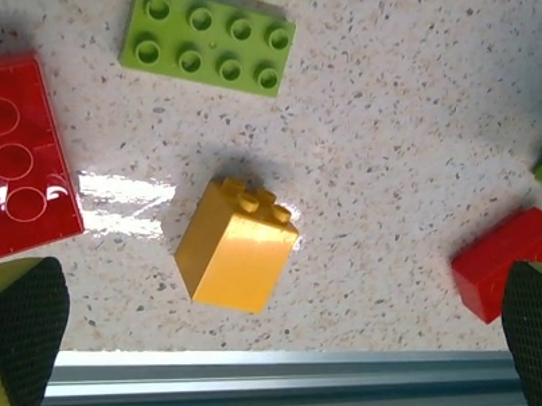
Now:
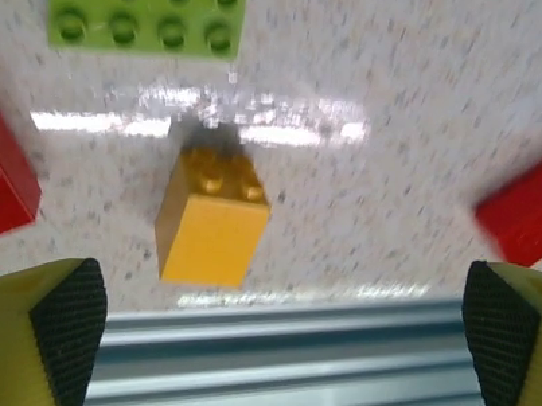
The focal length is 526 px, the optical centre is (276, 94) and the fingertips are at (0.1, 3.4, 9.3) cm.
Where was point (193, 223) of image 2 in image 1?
[230, 243]
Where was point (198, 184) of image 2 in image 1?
[238, 205]
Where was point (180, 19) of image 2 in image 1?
[238, 56]
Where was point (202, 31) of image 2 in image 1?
[253, 69]
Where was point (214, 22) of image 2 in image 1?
[264, 62]
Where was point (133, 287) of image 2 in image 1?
[143, 320]
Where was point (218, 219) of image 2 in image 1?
[253, 241]
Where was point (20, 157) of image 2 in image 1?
[69, 171]
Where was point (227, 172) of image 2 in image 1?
[260, 199]
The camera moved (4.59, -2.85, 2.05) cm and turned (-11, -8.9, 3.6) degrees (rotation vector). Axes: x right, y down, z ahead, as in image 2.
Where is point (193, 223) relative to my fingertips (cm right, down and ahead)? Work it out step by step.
Same point in image 1: (230, 243)
Lens distortion: small
Corrected for the turn = (230, 243) rotated by (11, 8.9, -3.6) degrees = (318, 138)
Disparity in x = 318 - 193 = 125 px
Pixels from centre = 318 - 276 = 42 px
Depth = (focal length * move right - pixels from centre * move ahead) / disparity = (526 * 4.59 - 42 * 2.05) / 125 = (2414.34 - 86.1) / 125 = 2328.24 / 125 = 18.6 cm
Right of the camera = (x - centre x) * depth / focal length = (193 - 276) * 18.6 / 526 = -2.9 cm
Down from the camera = (y - centre y) * depth / focal length = (223 - 94) * 18.6 / 526 = 4.6 cm
Offset = (right, down, depth) - fingertips = (-2.9, 4.6, 18.6) - (0.1, 3.4, 9.3) = (-3.0, 1.2, 9.3) cm
Between the fingers? no
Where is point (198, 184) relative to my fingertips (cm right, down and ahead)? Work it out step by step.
Same point in image 1: (238, 205)
Lens distortion: small
Corrected for the turn = (238, 205) rotated by (11, 8.9, -3.6) degrees = (324, 102)
Disparity in x = 324 - 198 = 126 px
Pixels from centre = 324 - 276 = 48 px
Depth = (focal length * move right - pixels from centre * move ahead) / disparity = (526 * 4.59 - 48 * 2.05) / 126 = (2414.34 - 98.4) / 126 = 2315.94 / 126 = 18.4 cm
Right of the camera = (x - centre x) * depth / focal length = (198 - 276) * 18.4 / 526 = -2.7 cm
Down from the camera = (y - centre y) * depth / focal length = (184 - 94) * 18.4 / 526 = 3.1 cm
Offset = (right, down, depth) - fingertips = (-2.7, 3.1, 18.4) - (0.1, 3.4, 9.3) = (-2.8, -0.3, 9.1) cm
Between the fingers? no
